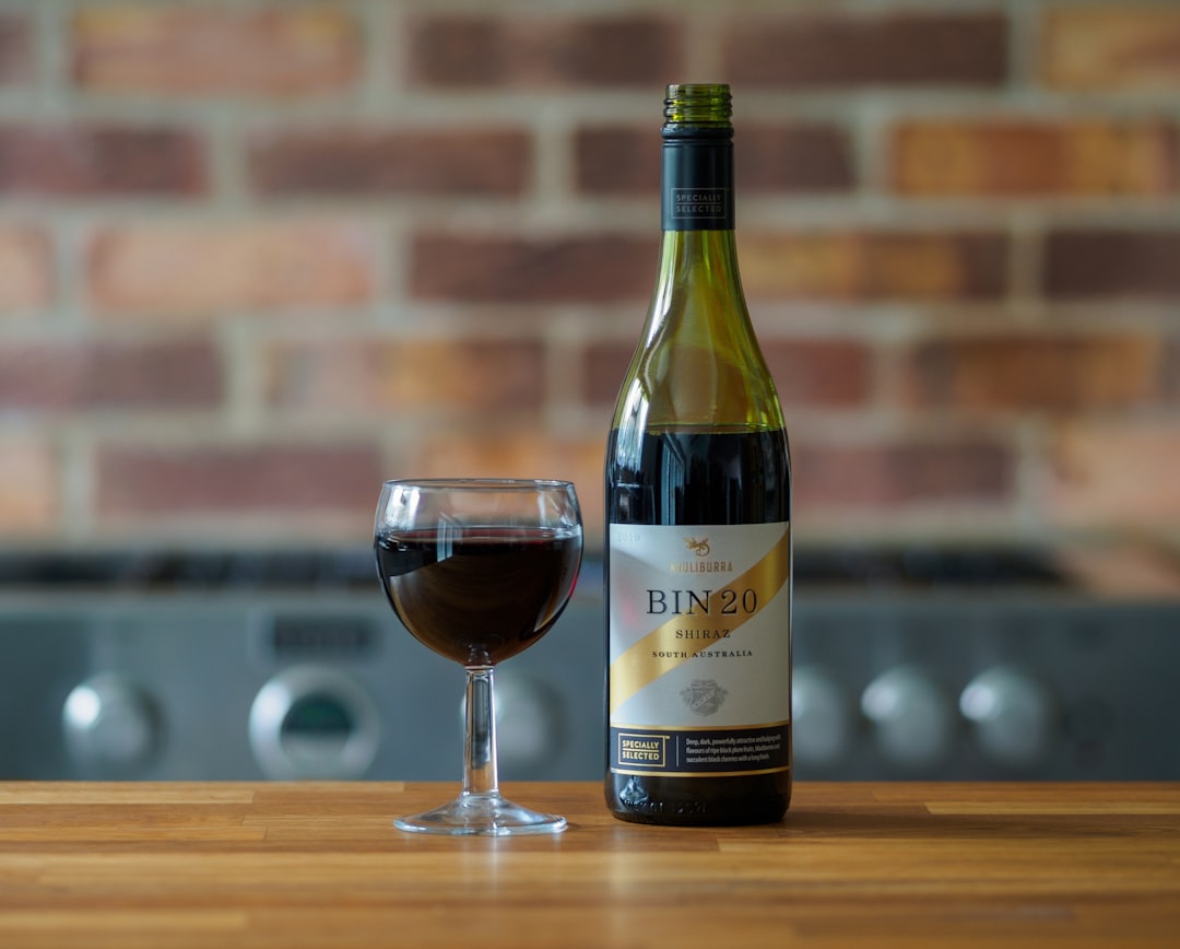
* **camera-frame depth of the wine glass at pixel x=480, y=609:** 113 centimetres.
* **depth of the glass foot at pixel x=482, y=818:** 113 centimetres.
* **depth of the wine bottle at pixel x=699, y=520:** 114 centimetres.
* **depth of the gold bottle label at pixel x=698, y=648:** 112 centimetres.
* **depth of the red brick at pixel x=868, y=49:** 205 centimetres.
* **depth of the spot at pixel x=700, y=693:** 112 centimetres.
